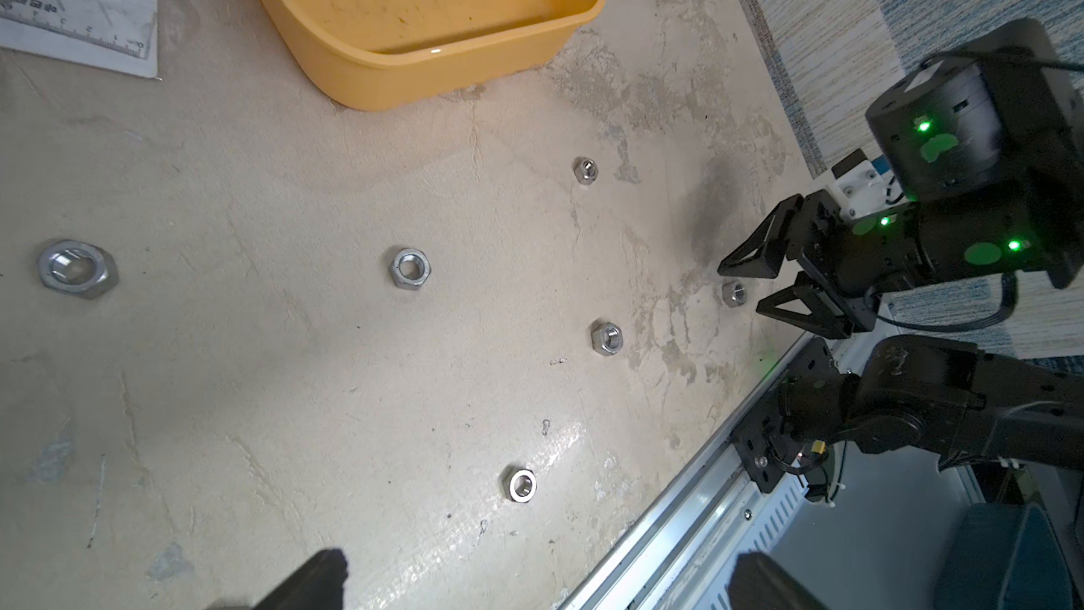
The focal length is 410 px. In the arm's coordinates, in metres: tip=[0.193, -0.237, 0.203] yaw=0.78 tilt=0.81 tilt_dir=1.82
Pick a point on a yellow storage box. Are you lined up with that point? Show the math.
Yellow storage box: pixel (384, 36)
Going straight down, the gripper lands at: (406, 483)
Offset right in the image ≈ -0.035 m
Offset up in the image ≈ 0.284 m
Image right, in the arm's axes = (cos(yaw), sin(yaw)) = (cos(0.78), sin(0.78)) = (0.711, 0.703)
Image up, in the arm's axes = (-sin(yaw), cos(yaw)) = (-0.703, 0.711)
Move = offset right * image right + offset up * image up = -0.035 * (0.711, 0.703) + 0.284 * (-0.703, 0.711) = (-0.225, 0.177) m
Goal = tip + move = (0.193, -0.237) + (-0.225, 0.177) = (-0.032, -0.060) m
Length of the move = sqrt((-0.225)^2 + 0.177^2) = 0.286 m
Lined up (within 0.02 m)? 0.286 >= 0.02, so no
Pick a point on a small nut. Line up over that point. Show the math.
Small nut: pixel (605, 335)
Going straight down, the gripper lands at: (406, 483)
Offset right in the image ≈ 0.154 m
Offset up in the image ≈ 0.105 m
Image right, in the arm's axes = (cos(yaw), sin(yaw)) = (cos(0.78), sin(0.78)) = (0.711, 0.703)
Image up, in the arm's axes = (-sin(yaw), cos(yaw)) = (-0.703, 0.711)
Move = offset right * image right + offset up * image up = 0.154 * (0.711, 0.703) + 0.105 * (-0.703, 0.711) = (0.036, 0.183) m
Goal = tip + move = (0.193, -0.237) + (0.036, 0.183) = (0.229, -0.054) m
Length of the move = sqrt(0.036^2 + 0.183^2) = 0.187 m
Lined up before the move (within 0.02 m)? 0.187 >= 0.02, so no
